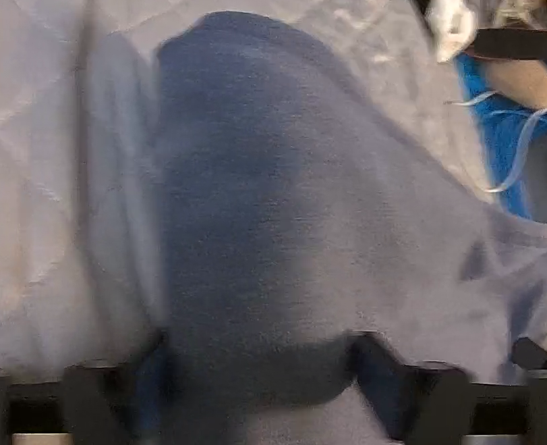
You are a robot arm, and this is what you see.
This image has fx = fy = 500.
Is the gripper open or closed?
The gripper looks open, with its dark jaws apart.

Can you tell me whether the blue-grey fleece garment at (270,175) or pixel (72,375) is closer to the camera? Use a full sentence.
Looking at the blue-grey fleece garment at (270,175) and pixel (72,375), what sits nearer the lens is pixel (72,375).

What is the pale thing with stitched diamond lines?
A quilted cover

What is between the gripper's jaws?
A piece of blue-grey fabric is between the jaws.

